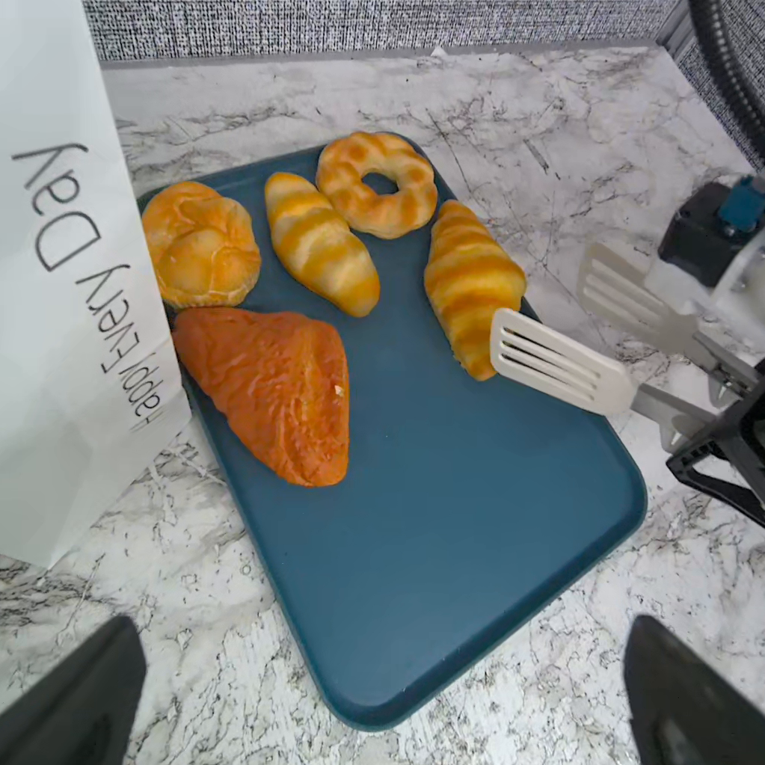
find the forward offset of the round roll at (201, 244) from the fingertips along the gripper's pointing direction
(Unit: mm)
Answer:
266 millimetres
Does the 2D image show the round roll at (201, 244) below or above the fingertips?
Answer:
above
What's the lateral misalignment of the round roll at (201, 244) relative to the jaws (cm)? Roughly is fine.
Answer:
left 11 centimetres
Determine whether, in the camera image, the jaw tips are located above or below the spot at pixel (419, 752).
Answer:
above
